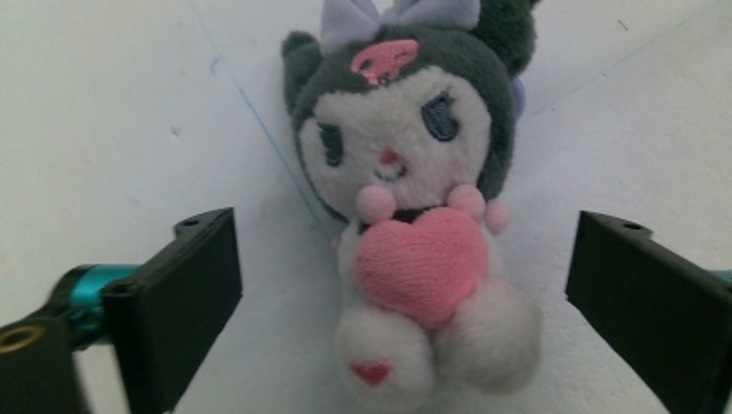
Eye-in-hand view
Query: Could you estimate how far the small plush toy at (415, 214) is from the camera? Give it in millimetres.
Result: approx. 89 mm
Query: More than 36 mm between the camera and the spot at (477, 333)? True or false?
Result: true
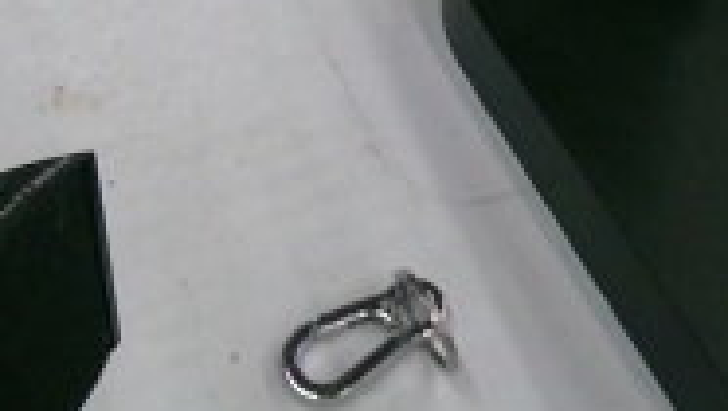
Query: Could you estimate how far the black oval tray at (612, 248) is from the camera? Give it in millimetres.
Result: approx. 234 mm
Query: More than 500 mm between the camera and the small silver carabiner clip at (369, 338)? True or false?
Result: false
